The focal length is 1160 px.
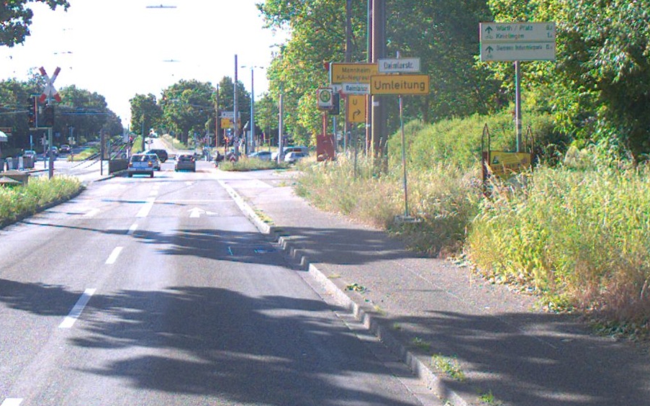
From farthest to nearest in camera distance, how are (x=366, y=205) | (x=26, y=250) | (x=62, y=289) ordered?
(x=366, y=205)
(x=26, y=250)
(x=62, y=289)

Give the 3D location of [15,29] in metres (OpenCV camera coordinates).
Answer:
(-7.96, -4.27, 29.27)

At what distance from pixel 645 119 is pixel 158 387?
20.6 meters

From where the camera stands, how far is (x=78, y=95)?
40827 mm

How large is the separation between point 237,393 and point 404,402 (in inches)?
42.6

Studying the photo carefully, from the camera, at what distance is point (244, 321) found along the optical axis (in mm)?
10901

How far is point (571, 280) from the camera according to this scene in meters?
11.4

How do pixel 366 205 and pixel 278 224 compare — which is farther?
pixel 278 224

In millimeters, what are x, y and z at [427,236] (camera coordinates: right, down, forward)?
(1488, 464, 17186)

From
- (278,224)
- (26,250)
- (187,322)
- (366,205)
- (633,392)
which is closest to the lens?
(633,392)

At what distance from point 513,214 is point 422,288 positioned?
4.44 ft

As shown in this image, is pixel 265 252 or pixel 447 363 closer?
pixel 447 363

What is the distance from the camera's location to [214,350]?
9.31 meters

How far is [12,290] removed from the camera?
42.5 ft

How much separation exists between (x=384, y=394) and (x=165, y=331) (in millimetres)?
3060

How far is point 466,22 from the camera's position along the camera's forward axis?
3096 inches

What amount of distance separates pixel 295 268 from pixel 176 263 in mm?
1676

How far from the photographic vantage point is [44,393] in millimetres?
7478

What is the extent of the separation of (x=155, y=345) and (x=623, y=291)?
3.96 metres

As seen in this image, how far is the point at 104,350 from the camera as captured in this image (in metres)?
9.21

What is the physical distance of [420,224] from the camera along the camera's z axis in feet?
58.6

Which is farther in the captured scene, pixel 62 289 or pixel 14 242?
pixel 14 242

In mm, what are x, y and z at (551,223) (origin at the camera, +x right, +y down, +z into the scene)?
(2292, 193, 12133)
